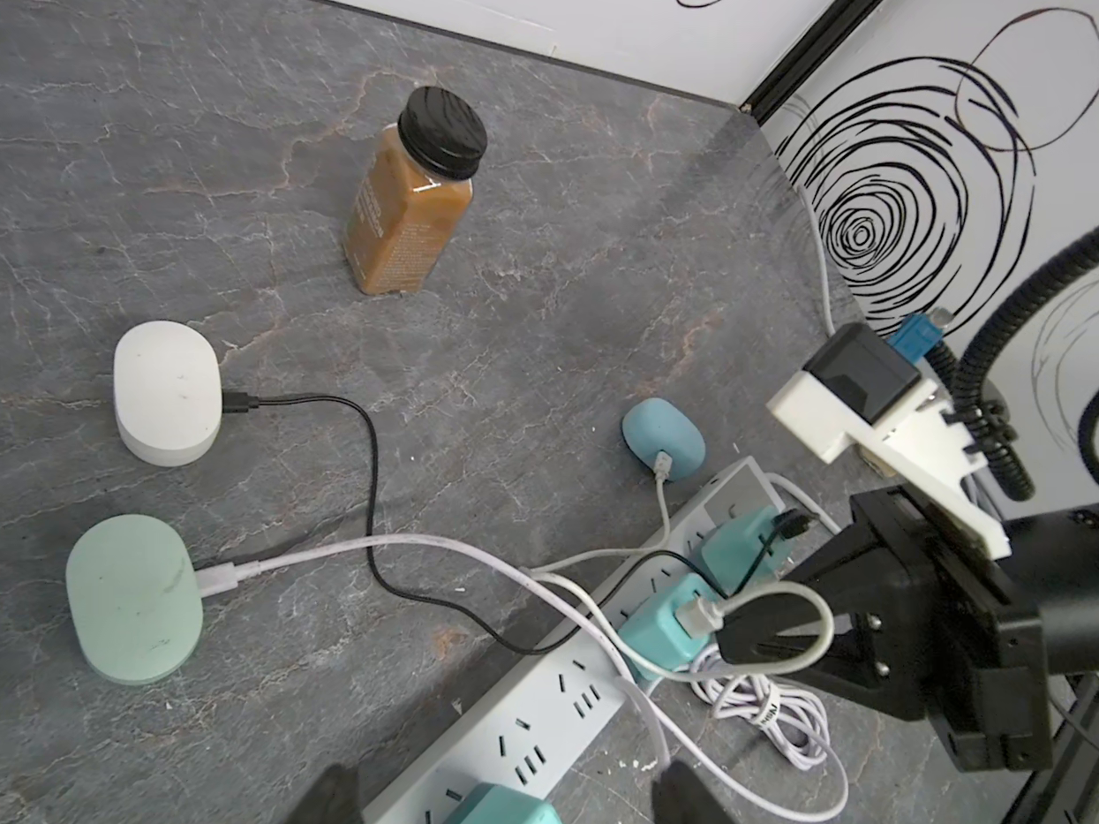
* **object length the green case seen at 134,600 (millimeters):** 60
* **Distance (the white lead seen at 830,617, the black lead seen at 374,495) (millimeters):** 217
* **farther item, the green case seen at 134,600 vs the black lead seen at 374,495:** black lead
